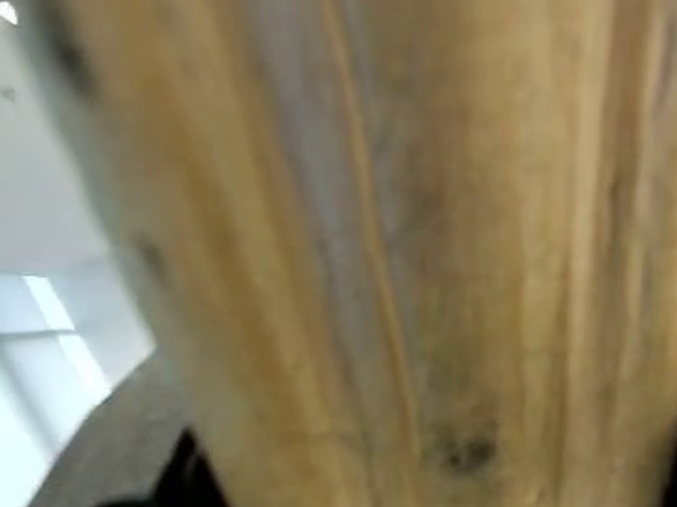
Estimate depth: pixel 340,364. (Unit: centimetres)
6.6 cm.
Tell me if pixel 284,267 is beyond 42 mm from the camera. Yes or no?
Yes.
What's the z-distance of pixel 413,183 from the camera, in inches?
2.2 in.
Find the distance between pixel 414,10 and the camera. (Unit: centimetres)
4.8 cm.
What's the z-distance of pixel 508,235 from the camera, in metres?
0.057 m.
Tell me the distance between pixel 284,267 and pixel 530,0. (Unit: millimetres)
36 mm.
